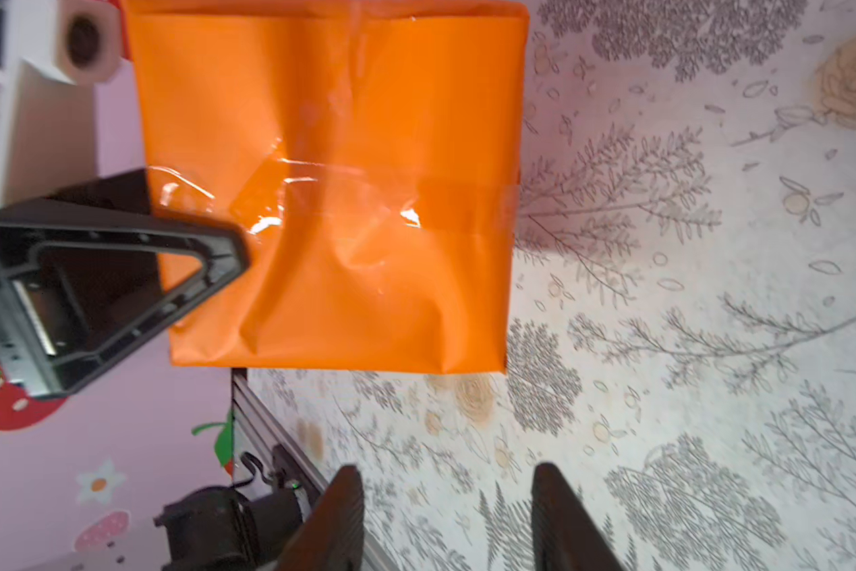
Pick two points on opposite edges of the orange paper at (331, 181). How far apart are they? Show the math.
Physical size ≈ 13.3 cm
Edge pixels: (149, 176), (517, 187)
Size in the image = √((517 - 149)² + (187 - 176)²) = 368 px
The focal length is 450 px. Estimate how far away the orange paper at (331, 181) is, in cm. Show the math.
Depth = focal length × physical size / size in the image = 450 × 13.3 / 368 = 16.3 cm
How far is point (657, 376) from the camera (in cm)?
21.2
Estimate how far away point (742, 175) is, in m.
0.18
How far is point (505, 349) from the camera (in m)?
0.18
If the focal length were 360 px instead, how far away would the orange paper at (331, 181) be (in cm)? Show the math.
Depth = focal length × physical size / size in the image = 360 × 13.3 / 368 = 13.0 cm
